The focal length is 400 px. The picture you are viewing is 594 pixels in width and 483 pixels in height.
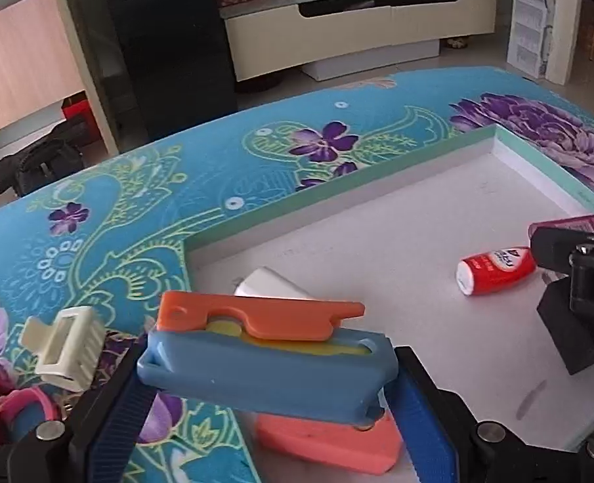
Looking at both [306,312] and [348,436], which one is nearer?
[306,312]

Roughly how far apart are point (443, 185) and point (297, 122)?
16.2 centimetres

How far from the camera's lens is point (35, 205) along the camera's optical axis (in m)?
0.348

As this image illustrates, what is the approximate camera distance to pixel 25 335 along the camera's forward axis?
0.211 metres

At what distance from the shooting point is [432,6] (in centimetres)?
139.4

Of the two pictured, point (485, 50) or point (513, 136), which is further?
point (485, 50)

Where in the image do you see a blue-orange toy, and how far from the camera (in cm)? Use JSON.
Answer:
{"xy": [266, 363], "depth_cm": 9.4}

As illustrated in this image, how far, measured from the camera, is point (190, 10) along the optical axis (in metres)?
1.034

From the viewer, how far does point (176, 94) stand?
118.9 cm

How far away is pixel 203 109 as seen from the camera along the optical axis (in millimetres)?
1258

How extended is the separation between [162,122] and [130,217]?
1.016 metres

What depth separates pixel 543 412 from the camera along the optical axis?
17.8cm

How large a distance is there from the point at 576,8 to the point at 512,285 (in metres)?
1.738

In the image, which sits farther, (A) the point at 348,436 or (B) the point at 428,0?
(B) the point at 428,0

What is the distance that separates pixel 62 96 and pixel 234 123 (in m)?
1.123

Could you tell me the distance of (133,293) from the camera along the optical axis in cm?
27.1

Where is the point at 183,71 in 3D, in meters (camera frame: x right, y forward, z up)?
(-0.350, 1.152, 0.538)

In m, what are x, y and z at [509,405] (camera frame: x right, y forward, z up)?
(0.117, 0.185, -0.088)
